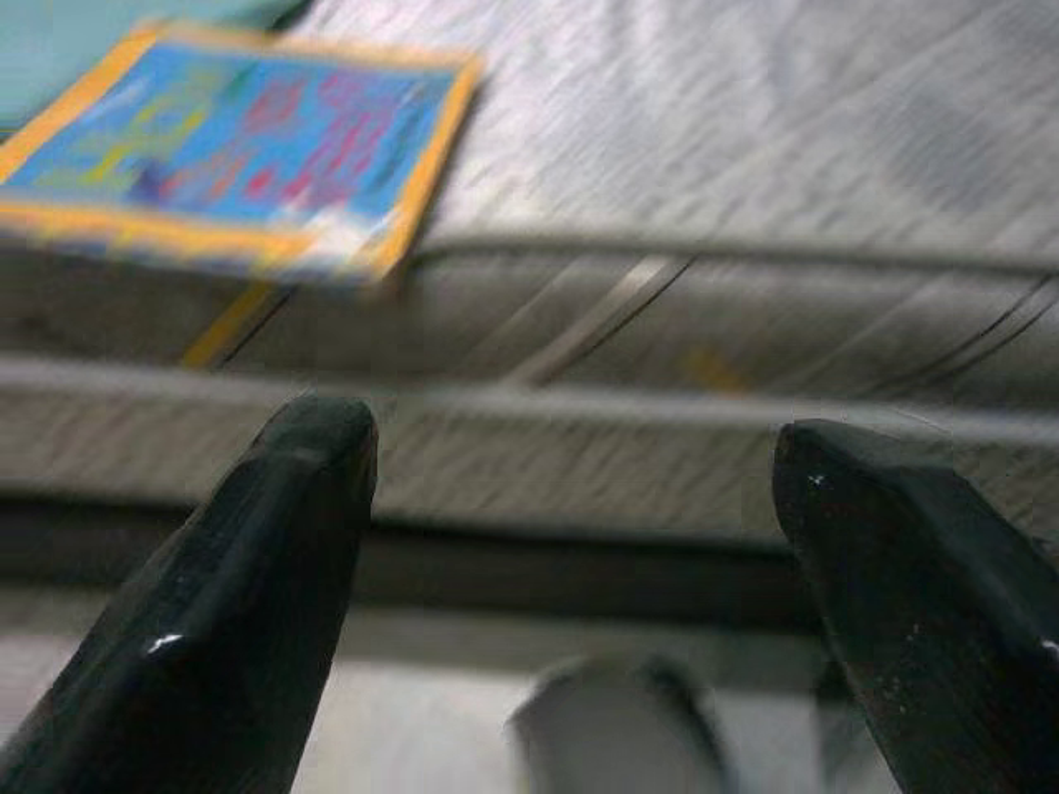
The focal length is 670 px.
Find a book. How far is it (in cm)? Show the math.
Pixel: (232, 156)
Endpoints: (22, 127), (440, 175)
Size in pixels = √((440 - 22)² + (175 - 127)²) = 421 px
Actual size ≈ 18.3 cm
Depth = focal length × actual size / size in pixels = 670 × 18.3 / 421 = 29.1 cm
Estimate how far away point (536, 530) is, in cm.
39.8
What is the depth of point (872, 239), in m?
0.261
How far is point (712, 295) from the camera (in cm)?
26.1
